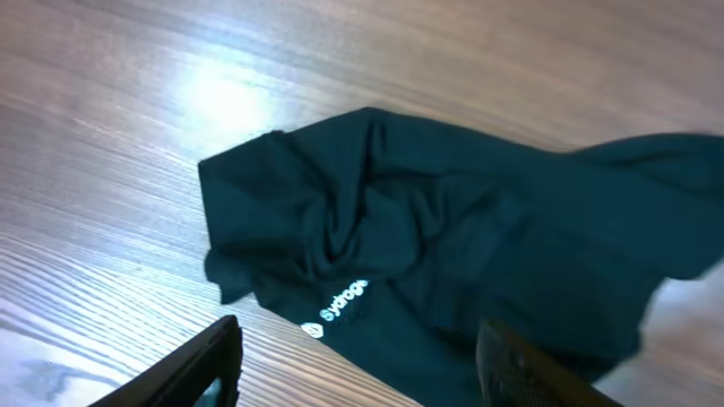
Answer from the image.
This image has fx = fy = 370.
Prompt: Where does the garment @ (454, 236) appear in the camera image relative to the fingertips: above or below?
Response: above

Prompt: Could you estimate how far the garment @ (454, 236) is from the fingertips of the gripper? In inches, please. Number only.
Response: 10.3

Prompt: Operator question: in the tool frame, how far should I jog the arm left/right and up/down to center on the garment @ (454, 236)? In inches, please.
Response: 3.4 to the right / 4.2 down

